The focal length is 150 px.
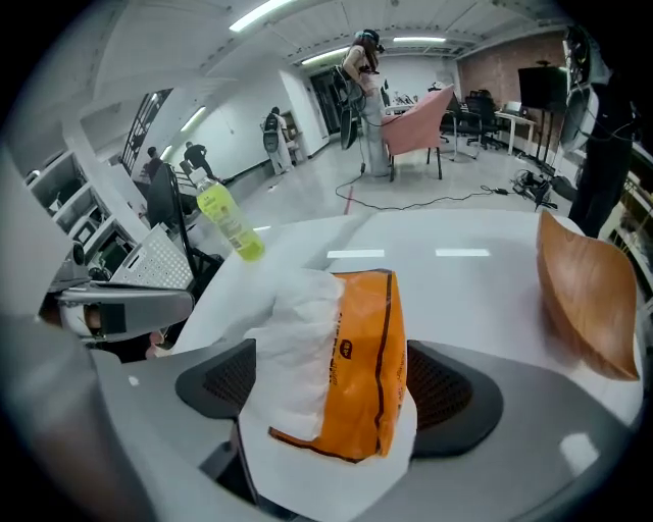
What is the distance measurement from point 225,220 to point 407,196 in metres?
1.28

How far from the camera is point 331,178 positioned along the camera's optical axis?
1.84 m

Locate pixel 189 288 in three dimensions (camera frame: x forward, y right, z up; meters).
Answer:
(0.412, -0.461, -0.073)

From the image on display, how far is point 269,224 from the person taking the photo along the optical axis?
147.4 cm

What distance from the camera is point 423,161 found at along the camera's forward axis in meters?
1.53

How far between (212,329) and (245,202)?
2.79 metres

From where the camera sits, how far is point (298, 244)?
0.33 meters

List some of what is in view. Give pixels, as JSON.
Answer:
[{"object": "pack", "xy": [347, 347]}]

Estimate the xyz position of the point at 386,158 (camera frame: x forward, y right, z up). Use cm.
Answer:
(134.6, 61.0, 111.4)

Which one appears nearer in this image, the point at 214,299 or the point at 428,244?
the point at 428,244

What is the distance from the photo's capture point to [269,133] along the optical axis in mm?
2317

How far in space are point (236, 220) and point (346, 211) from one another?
103.6 cm

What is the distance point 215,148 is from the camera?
130.14 inches

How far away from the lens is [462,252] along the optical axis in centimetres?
19.7

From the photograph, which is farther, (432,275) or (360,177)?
(360,177)

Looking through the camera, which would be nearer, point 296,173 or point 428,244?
point 428,244

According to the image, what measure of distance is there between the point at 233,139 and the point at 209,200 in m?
5.04

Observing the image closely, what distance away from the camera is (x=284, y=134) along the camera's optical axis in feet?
9.36
